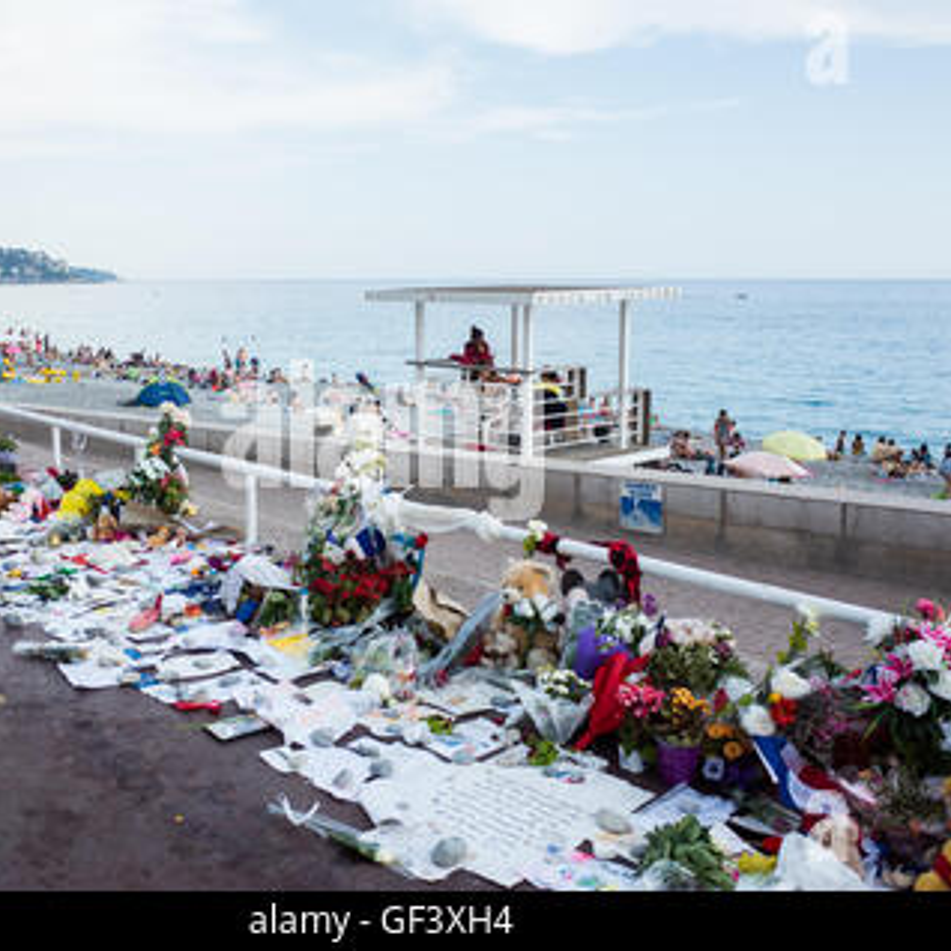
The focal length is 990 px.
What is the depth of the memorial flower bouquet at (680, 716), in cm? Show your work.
Endpoints: (681, 687), (681, 745)
Physical span ≈ 25.5 cm
Span in pixels = 745 - 687 = 58 px
Depth = focal length * physical span / span in pixels = 990 * 25.5 / 58 = 435.3 cm
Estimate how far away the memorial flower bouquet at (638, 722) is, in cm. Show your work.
Endpoints: (643, 680), (628, 751)
Physical span ≈ 32.5 cm
Span in pixels = sqrt((643 - 628)^2 + (751 - 680)^2) = 73 px
Depth = focal length * physical span / span in pixels = 990 * 32.5 / 73 = 440.8 cm
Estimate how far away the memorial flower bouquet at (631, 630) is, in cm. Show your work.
Endpoints: (599, 618), (655, 638)
Physical span ≈ 29.0 cm
Span in pixels = sqrt((655 - 599)^2 + (638 - 618)^2) = 59 px
Depth = focal length * physical span / span in pixels = 990 * 29.0 / 59 = 486.6 cm
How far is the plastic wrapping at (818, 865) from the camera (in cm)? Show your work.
Endpoints: (779, 886), (872, 886)
Physical span ≈ 31.5 cm
Span in pixels = 872 - 779 = 93 px
Depth = focal length * physical span / span in pixels = 990 * 31.5 / 93 = 335.3 cm
